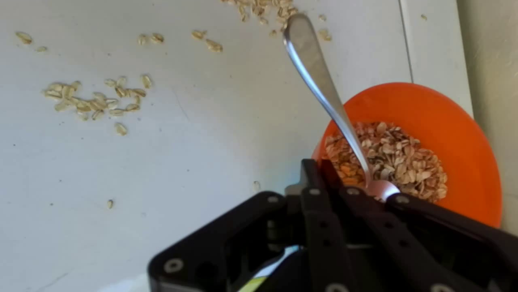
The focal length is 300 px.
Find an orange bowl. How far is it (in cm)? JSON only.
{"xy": [465, 122], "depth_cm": 18.5}
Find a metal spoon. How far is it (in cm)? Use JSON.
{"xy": [320, 77], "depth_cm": 14.7}
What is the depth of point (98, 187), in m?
0.221
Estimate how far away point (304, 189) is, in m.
0.131
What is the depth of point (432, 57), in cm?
33.4
